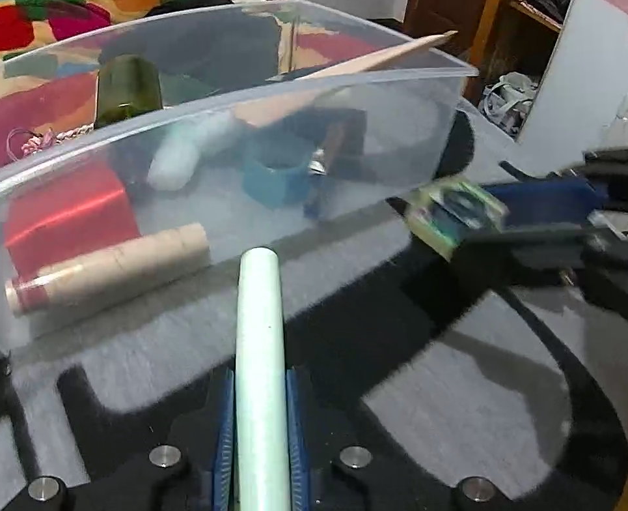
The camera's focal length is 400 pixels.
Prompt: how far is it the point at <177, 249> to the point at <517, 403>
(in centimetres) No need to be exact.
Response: About 14 centimetres

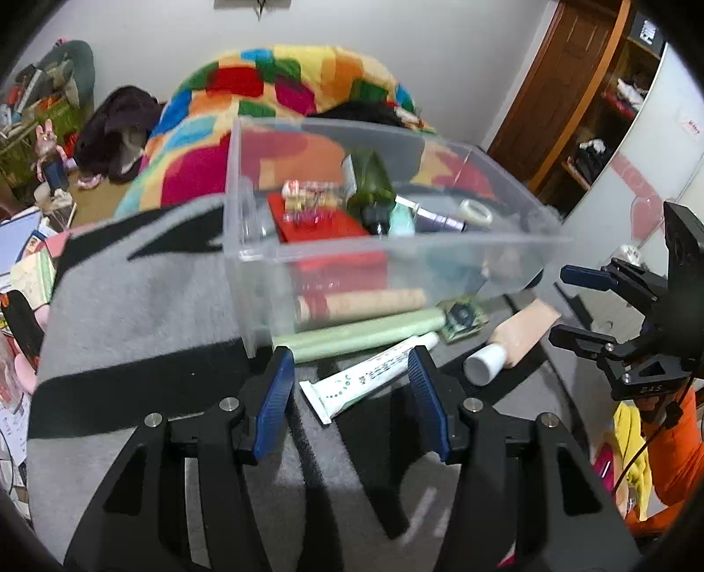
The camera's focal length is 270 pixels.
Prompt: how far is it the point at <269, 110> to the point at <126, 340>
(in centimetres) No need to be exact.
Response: About 64 centimetres

